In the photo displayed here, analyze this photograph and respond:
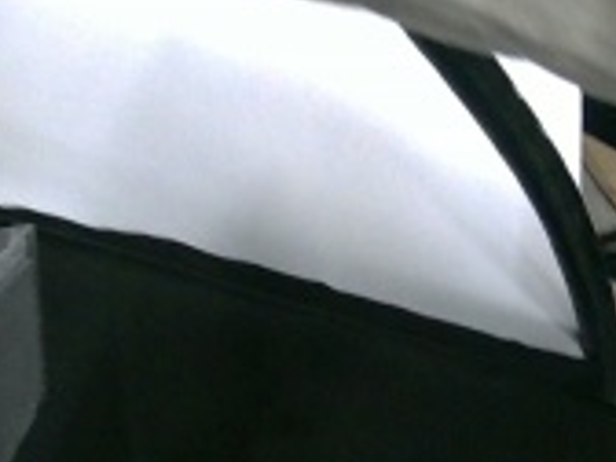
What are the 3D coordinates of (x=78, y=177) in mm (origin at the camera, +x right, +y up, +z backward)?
(-49, 11, -170)

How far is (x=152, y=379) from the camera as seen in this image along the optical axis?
150mm

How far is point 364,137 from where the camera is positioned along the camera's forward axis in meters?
0.221

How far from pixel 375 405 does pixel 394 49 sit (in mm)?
129

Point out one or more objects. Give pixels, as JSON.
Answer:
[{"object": "black cable", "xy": [533, 181]}]

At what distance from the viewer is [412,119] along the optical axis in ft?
0.778

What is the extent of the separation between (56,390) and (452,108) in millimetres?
157

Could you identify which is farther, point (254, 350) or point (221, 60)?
point (221, 60)

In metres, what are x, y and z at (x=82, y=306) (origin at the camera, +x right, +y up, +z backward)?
(-0.043, -0.014, -0.151)

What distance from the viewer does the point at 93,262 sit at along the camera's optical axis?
15.8 cm

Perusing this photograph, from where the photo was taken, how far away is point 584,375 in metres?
0.200

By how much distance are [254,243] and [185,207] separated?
0.70 inches

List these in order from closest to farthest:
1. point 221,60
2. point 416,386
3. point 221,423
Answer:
point 221,423 < point 416,386 < point 221,60

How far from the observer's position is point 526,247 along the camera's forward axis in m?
0.226

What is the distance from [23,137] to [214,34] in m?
0.069

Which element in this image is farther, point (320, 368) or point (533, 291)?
point (533, 291)

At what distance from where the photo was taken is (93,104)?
0.184 metres

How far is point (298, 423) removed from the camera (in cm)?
15.8
